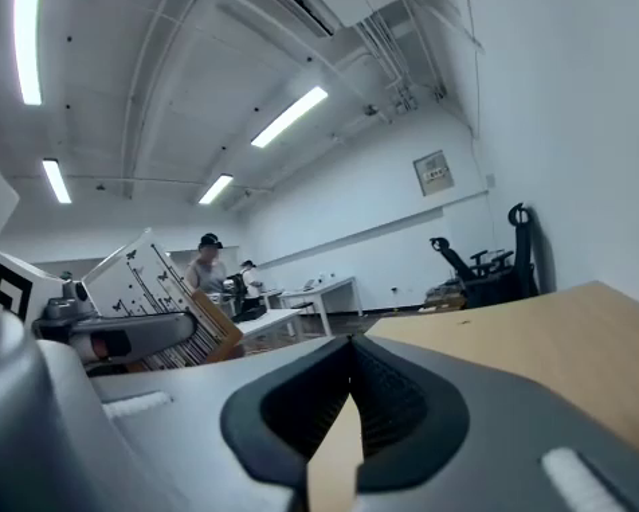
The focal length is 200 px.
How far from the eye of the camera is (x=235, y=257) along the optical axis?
17.288 feet

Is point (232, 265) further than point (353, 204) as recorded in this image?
Yes

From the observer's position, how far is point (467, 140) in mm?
1883

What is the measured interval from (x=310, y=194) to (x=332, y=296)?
76.41 inches

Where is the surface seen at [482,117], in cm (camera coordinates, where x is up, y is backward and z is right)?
(118.5, -117.3, 137.1)

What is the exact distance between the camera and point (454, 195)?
2145 mm

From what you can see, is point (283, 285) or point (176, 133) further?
point (283, 285)

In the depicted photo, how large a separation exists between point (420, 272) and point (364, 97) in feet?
7.988

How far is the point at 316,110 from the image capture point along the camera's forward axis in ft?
7.919

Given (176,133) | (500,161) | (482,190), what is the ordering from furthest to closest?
(176,133), (482,190), (500,161)

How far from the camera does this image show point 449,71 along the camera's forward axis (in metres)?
1.417

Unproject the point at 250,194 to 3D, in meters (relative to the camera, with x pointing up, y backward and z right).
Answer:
(1.314, -4.286, -1.525)

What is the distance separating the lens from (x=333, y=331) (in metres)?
2.988

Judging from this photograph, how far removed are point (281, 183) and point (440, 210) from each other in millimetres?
3196

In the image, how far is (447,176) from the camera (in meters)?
2.153

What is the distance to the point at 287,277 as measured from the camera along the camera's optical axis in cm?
460.5

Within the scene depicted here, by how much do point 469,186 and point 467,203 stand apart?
22.2 cm
